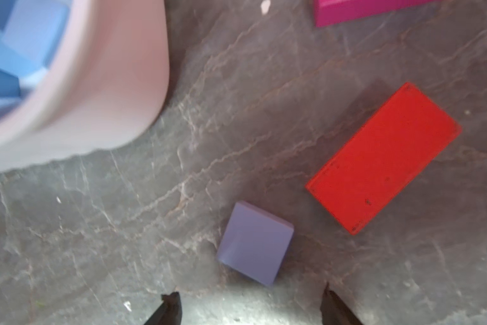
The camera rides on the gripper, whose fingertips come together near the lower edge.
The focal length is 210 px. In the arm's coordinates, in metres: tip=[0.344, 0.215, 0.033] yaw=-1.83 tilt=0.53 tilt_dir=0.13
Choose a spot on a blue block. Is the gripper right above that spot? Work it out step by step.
Blue block: at (256, 239)
Where the gripper would land: (259, 286)
Offset right in the picture ≈ 0.001 m
Offset up in the picture ≈ 0.026 m
Picture right, in the arm's axes = (cos(yaw), sin(yaw)) = (cos(-1.83), sin(-1.83)) = (-0.256, -0.967)
Picture up, in the arm's axes = (-sin(yaw), cos(yaw)) = (0.967, -0.256)
Move = offset right × picture right + offset up × picture up = 0.001 × (-0.256, -0.967) + 0.026 × (0.967, -0.256) = (0.025, -0.008) m
New position = tip + move = (0.344, 0.215) + (0.025, -0.008) = (0.369, 0.207) m
Distance to move = √(0.025² + (-0.008)²) = 0.026 m
Lined up (within 0.02 m)? 0.026 ≥ 0.02, so no
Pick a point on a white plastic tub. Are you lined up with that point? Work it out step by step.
White plastic tub: at (96, 101)
Where the gripper would land: (259, 286)
Offset right in the picture ≈ -0.051 m
Offset up in the picture ≈ 0.079 m
Picture right, in the arm's axes = (cos(yaw), sin(yaw)) = (cos(-1.83), sin(-1.83)) = (-0.256, -0.967)
Picture up, in the arm's axes = (-sin(yaw), cos(yaw)) = (0.967, -0.256)
Move = offset right × picture right + offset up × picture up = -0.051 × (-0.256, -0.967) + 0.079 × (0.967, -0.256) = (0.089, 0.029) m
New position = tip + move = (0.344, 0.215) + (0.089, 0.029) = (0.433, 0.244) m
Distance to move = √(0.089² + 0.029²) = 0.094 m
Lined up (within 0.02 m)? 0.094 ≥ 0.02, so no
